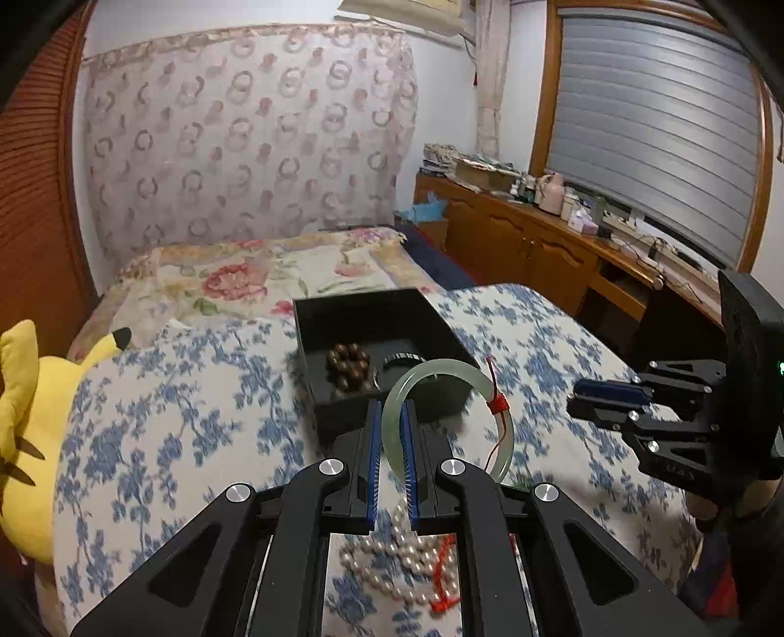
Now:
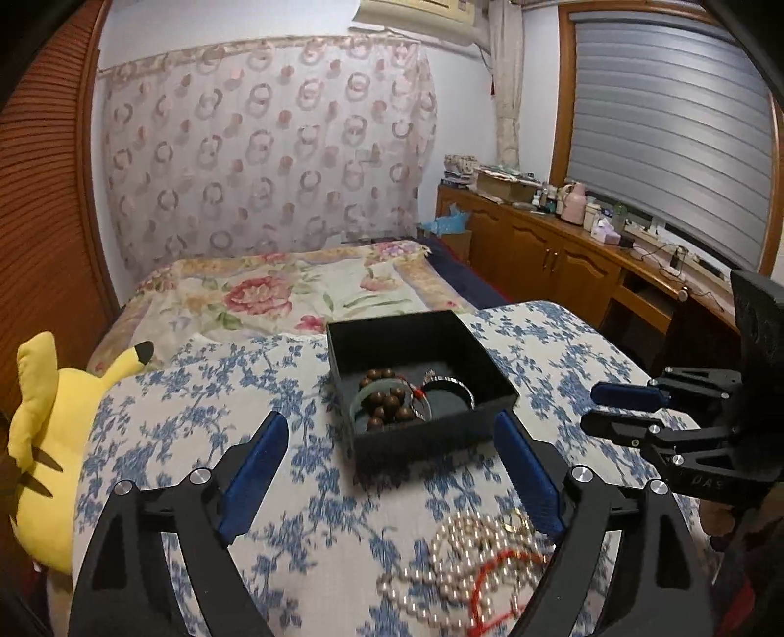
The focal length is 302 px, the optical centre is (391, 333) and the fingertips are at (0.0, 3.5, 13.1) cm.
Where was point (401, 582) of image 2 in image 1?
[363, 553]
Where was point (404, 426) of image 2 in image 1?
[367, 396]
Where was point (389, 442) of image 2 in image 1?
[352, 413]
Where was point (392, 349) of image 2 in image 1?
[359, 327]
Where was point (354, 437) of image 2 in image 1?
[316, 406]
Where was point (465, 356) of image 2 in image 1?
[430, 334]
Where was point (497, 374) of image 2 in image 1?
[462, 351]
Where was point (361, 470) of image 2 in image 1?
[324, 442]
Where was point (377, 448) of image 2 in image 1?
[340, 419]
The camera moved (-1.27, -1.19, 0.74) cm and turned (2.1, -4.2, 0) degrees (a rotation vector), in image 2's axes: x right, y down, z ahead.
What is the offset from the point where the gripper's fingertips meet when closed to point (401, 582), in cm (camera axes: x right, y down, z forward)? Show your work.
Match in image 1: (363, 553)
Lens distortion: too large to triangulate
Estimated depth: about 14.3 cm
Right of the camera: about 0.6 cm
Down from the camera: about 15.8 cm
From the fingertips = (right, down, depth) - fingertips = (0.6, 15.8, 14.3) - (0.0, 3.5, 13.1) = (0.6, 12.3, 1.2) cm
Between the fingers? no
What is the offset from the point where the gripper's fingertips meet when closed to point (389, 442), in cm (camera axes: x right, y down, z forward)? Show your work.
Match in image 1: (352, 413)
Lens distortion: too large to triangulate
Estimated depth: about 19.1 cm
Right of the camera: about -0.1 cm
Down from the camera: about 7.2 cm
From the fingertips = (right, down, depth) - fingertips = (-0.1, 7.2, 19.1) - (0.0, 3.5, 13.1) = (-0.1, 3.7, 6.0) cm
Between the fingers? no
